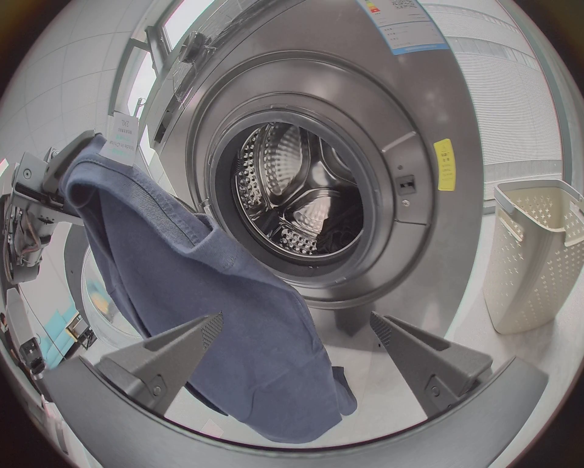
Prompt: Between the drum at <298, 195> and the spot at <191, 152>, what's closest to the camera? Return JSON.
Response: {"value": "spot at <191, 152>"}

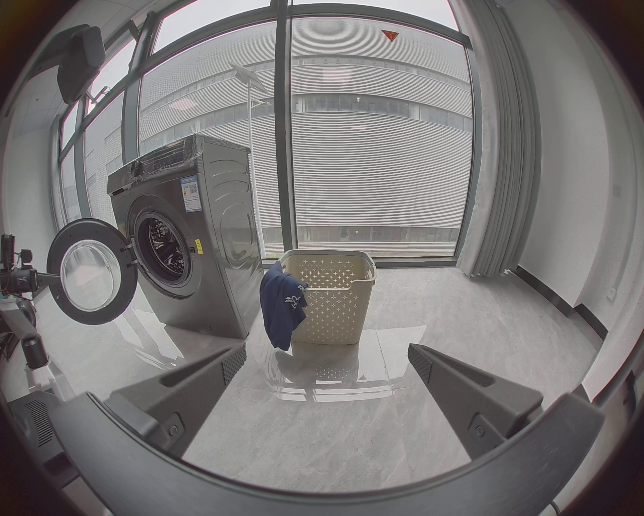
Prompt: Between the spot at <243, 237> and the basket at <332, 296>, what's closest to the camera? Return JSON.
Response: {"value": "basket at <332, 296>"}

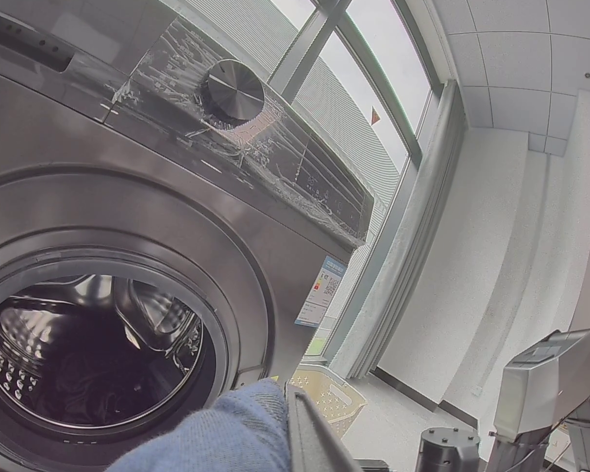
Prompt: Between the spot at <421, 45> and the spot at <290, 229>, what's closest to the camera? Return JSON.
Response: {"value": "spot at <290, 229>"}

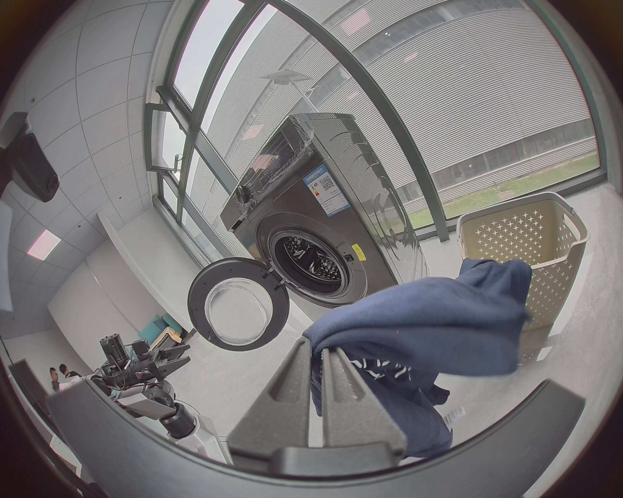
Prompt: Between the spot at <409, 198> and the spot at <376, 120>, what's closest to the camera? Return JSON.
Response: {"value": "spot at <376, 120>"}

